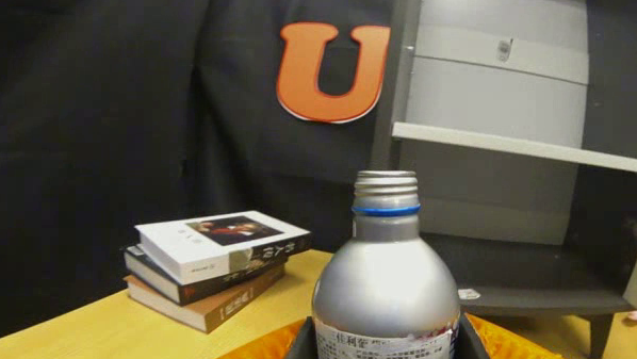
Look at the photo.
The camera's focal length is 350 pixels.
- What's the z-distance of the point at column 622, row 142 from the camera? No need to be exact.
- 0.34 m
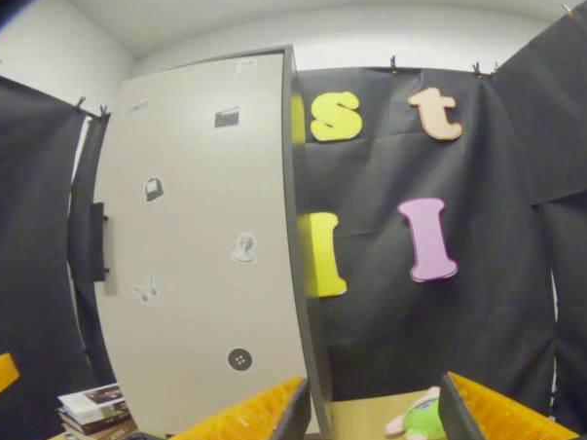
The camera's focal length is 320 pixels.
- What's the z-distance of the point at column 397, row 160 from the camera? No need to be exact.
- 0.90 m
